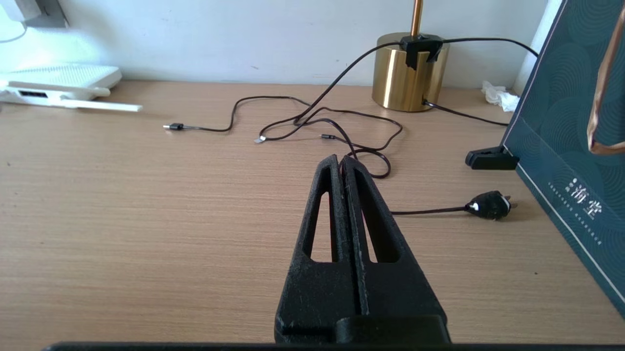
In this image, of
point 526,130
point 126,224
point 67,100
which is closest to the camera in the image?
point 126,224

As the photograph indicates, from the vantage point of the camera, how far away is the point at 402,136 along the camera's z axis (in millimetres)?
504

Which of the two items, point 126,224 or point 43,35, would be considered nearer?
point 126,224

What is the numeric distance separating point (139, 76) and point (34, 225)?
0.414 m

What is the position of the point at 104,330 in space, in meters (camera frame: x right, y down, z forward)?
(-0.173, 0.128, 0.262)

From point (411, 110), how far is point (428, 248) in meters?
0.305

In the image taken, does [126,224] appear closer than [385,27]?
Yes

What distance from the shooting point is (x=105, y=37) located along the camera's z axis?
24.53 inches

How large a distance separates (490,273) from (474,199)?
9.5 cm

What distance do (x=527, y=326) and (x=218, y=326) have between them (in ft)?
0.865

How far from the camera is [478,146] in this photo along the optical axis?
0.483 m

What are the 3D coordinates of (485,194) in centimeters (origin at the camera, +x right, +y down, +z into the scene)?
(20.5, 2.1, 37.4)

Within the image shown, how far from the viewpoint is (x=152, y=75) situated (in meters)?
0.669

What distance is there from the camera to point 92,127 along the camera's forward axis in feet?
1.713

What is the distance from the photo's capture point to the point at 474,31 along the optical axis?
585 millimetres

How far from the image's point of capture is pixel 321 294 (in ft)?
0.232

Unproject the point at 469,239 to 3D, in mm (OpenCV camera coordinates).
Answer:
(172, 68, 345)

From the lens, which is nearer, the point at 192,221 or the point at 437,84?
the point at 192,221

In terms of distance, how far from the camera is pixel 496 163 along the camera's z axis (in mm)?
438

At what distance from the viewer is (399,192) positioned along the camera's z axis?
1.320 feet

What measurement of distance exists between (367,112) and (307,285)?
522 mm

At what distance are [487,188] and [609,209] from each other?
0.129 metres

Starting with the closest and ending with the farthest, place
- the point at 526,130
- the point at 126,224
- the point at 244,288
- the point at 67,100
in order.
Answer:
the point at 244,288 → the point at 126,224 → the point at 526,130 → the point at 67,100
